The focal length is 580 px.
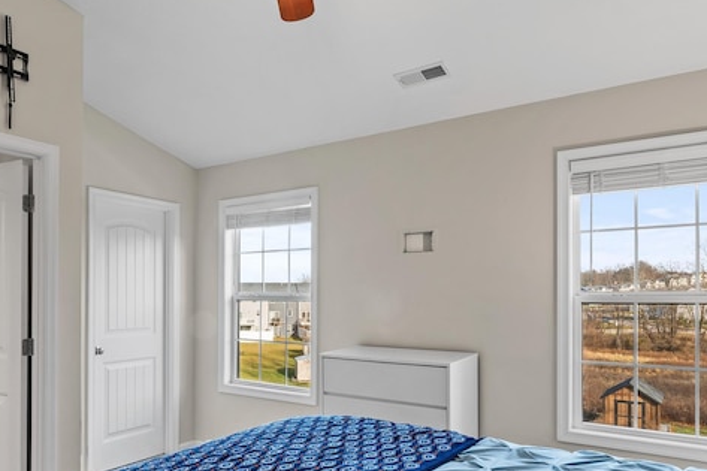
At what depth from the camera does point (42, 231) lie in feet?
9.38

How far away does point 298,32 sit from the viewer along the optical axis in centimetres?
315

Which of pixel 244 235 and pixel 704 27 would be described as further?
pixel 244 235

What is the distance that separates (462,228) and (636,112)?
112cm

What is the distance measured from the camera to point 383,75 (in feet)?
11.3

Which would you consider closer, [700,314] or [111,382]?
[700,314]

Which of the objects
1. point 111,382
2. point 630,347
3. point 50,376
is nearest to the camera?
point 50,376

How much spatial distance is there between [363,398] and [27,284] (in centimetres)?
199

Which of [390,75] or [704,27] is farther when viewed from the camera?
[390,75]

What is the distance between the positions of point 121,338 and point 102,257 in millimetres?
632

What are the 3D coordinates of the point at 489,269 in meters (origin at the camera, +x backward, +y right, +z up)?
(-3.60, 0.82, -0.21)

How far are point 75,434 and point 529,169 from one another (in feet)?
9.69

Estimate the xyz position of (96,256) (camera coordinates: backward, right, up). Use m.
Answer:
(-4.09, -1.88, -0.15)

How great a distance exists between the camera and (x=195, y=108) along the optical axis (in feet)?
13.1

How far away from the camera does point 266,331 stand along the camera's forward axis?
463cm

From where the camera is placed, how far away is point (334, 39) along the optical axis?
3.18m

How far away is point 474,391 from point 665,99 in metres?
1.89

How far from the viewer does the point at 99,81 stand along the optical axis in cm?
378

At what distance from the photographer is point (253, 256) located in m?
4.72

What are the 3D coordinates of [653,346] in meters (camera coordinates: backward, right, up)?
(-3.25, 1.62, -0.60)

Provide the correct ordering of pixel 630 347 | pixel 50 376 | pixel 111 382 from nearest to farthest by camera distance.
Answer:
pixel 50 376
pixel 630 347
pixel 111 382

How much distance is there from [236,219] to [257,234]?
0.22 m

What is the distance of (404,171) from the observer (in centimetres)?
397
